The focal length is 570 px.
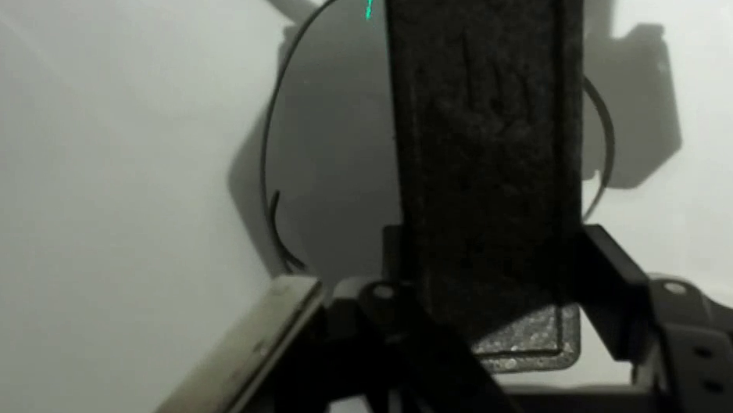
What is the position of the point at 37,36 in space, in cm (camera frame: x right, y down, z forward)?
(-15.3, -7.9, 27.6)

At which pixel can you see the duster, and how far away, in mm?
[484,100], 150 mm

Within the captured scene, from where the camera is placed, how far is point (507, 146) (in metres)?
0.15

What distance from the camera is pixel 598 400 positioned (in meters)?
0.09

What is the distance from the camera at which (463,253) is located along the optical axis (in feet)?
0.52

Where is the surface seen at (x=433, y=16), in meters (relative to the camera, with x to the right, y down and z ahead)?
(0.017, -0.048, 0.145)

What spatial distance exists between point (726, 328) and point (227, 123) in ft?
0.70

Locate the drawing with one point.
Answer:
(265,131)

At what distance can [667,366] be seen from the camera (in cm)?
9.1

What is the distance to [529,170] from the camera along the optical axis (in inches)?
6.01

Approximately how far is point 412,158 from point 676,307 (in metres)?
0.07

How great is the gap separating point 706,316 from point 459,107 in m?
0.08

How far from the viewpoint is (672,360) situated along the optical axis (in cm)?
9.2

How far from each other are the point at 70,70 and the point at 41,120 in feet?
0.09

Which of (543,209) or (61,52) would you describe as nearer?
(543,209)

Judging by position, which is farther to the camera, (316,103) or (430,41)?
(316,103)

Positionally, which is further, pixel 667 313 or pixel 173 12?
pixel 173 12

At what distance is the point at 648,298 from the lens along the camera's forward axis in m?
0.12

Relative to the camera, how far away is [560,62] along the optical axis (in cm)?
14.6
